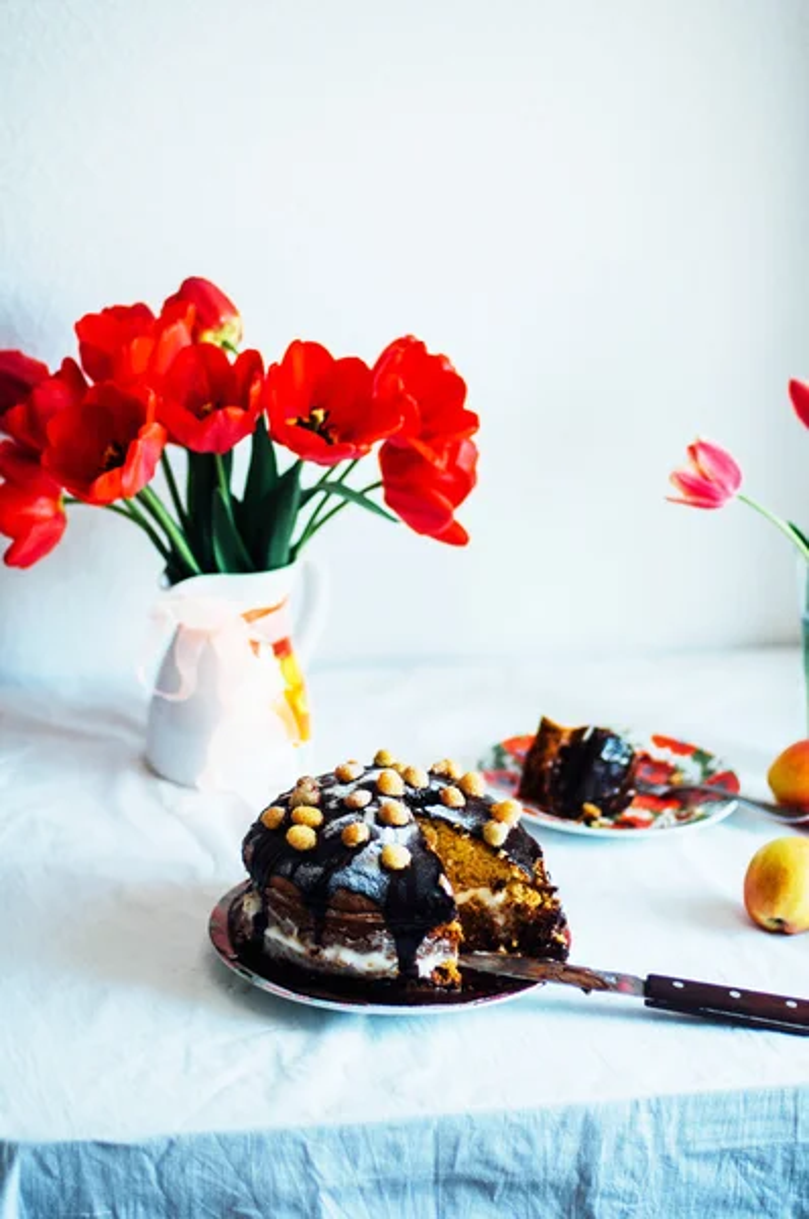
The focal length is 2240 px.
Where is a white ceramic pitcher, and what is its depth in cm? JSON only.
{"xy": [236, 679], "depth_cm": 163.4}
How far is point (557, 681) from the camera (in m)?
1.927
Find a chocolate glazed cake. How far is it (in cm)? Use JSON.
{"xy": [393, 876], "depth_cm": 134.4}
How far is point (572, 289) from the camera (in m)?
1.901
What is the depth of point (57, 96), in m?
1.762
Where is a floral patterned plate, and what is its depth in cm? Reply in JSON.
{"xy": [643, 807], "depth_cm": 165.6}
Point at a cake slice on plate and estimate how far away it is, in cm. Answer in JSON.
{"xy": [578, 773], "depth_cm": 163.6}
